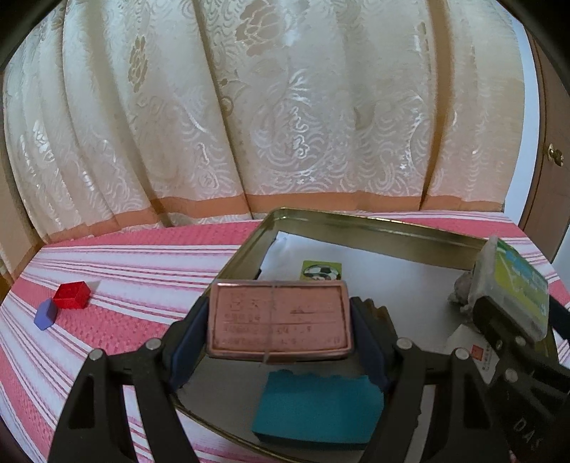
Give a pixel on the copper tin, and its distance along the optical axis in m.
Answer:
(278, 319), 0.101 m

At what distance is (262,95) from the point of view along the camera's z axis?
21.2cm

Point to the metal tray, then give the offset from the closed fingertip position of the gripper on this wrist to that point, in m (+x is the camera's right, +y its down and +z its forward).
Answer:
[374, 228], offset (0.095, -0.049, 0.071)

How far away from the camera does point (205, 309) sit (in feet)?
0.327

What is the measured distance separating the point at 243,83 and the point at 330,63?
0.342 feet

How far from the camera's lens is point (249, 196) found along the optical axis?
30.2 cm

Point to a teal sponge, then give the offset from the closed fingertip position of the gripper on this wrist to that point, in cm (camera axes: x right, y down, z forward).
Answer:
[317, 406], offset (2.0, 4.6, -4.6)

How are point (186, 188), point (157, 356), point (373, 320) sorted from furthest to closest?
point (186, 188)
point (373, 320)
point (157, 356)

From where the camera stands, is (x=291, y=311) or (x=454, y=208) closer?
(x=291, y=311)

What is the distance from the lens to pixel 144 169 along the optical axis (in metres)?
0.287

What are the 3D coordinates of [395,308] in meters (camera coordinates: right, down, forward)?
(0.102, 0.057, 0.165)

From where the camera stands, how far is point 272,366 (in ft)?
0.451

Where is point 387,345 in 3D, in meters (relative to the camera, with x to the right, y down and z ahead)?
(0.043, 0.040, 0.071)

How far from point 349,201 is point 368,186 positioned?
37 millimetres

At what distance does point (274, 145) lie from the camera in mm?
251

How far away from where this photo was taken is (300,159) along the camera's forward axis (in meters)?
0.259

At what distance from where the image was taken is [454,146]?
8.28 inches

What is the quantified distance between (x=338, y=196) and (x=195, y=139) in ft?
0.674

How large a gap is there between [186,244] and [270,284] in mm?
206

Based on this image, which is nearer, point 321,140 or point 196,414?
point 196,414
